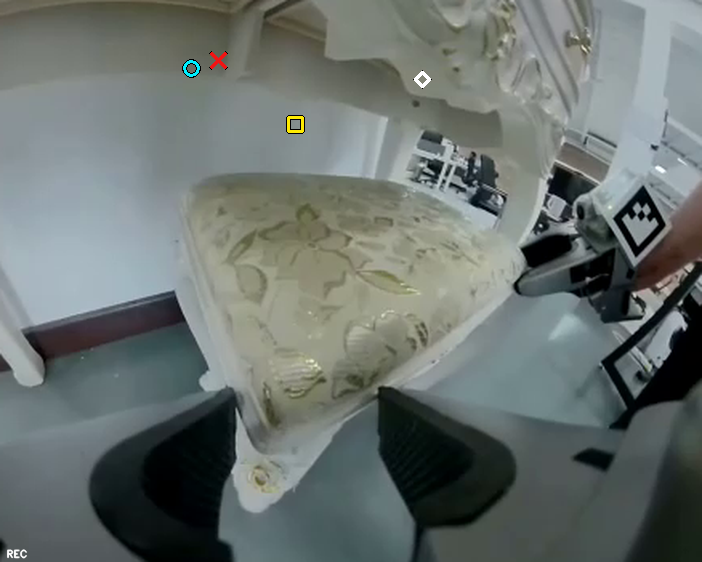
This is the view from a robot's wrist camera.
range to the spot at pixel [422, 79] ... 0.096m.
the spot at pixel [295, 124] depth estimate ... 0.448m.
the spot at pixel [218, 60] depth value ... 0.260m.
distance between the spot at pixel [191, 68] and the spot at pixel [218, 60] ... 0.045m.
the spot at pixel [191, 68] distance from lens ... 0.243m.
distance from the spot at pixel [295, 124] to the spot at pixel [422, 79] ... 0.449m.
